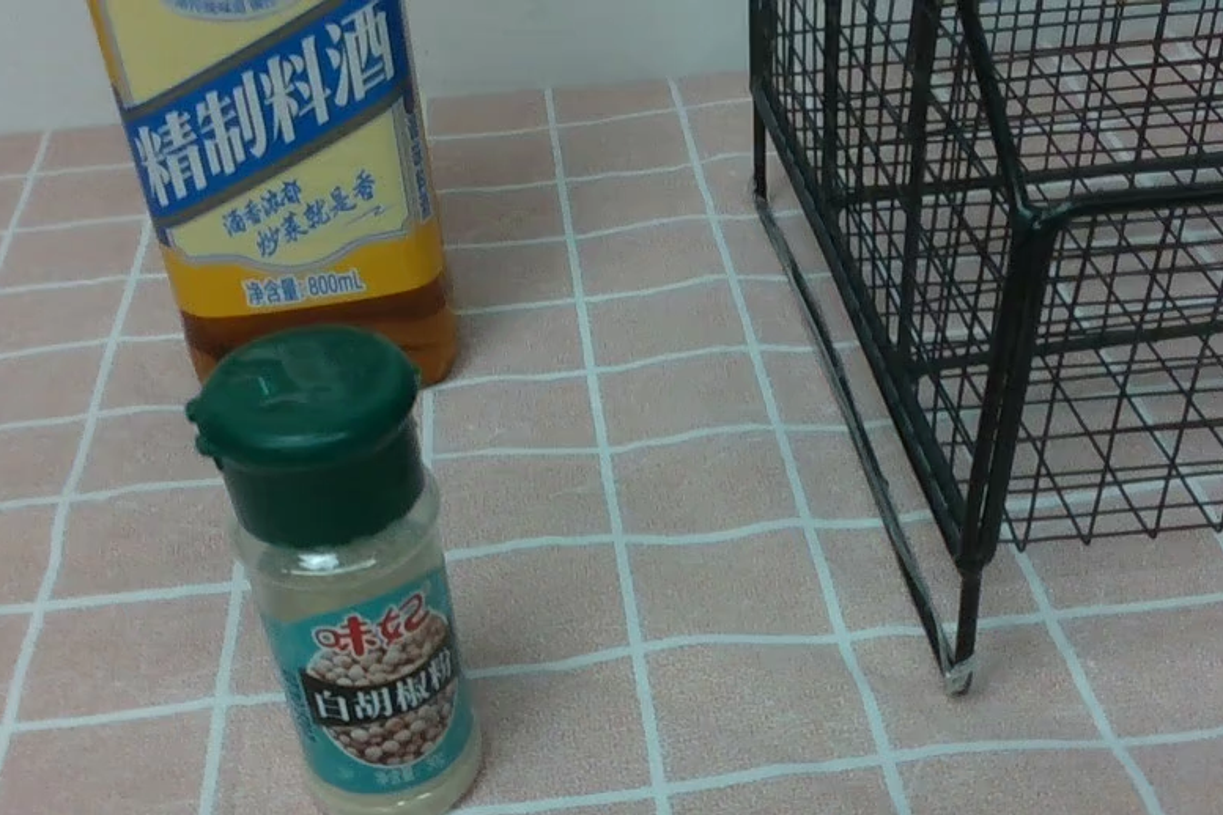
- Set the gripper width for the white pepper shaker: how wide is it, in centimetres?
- 3.5 centimeters
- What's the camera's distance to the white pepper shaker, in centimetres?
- 25.3 centimeters
